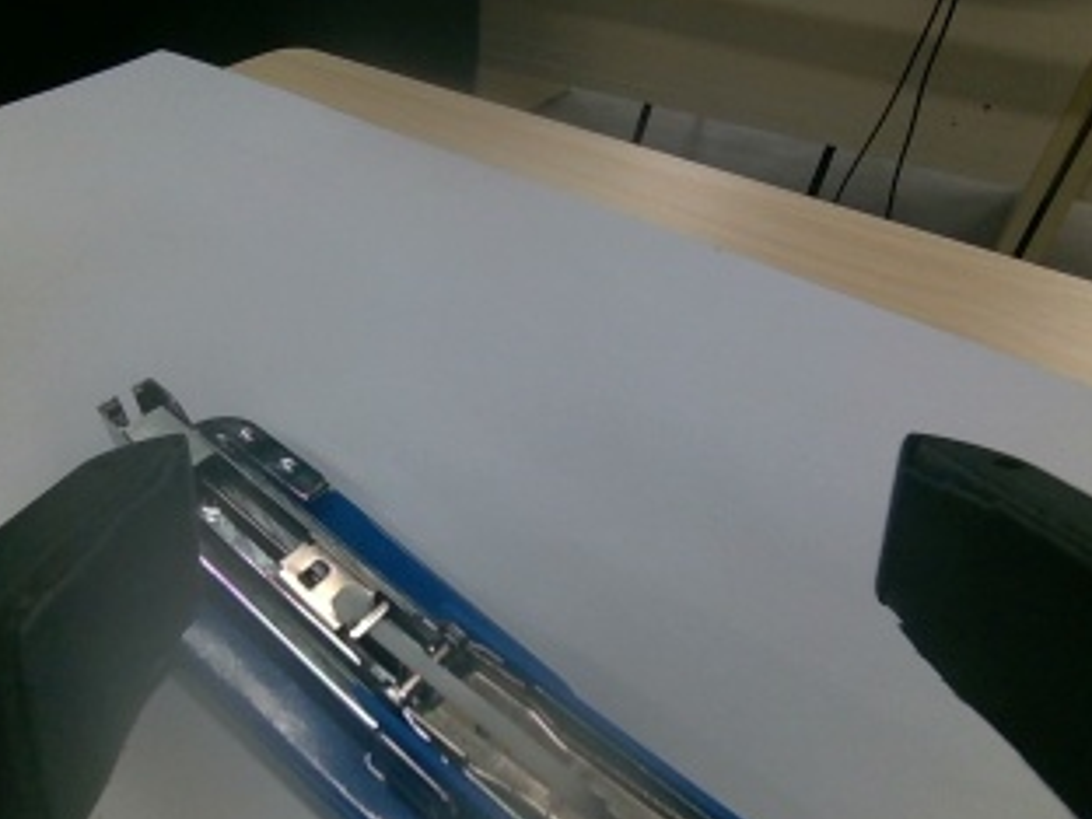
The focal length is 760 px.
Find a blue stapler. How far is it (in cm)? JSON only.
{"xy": [414, 722], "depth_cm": 13.2}
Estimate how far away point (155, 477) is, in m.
0.080
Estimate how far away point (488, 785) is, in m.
0.123
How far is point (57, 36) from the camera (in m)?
0.725
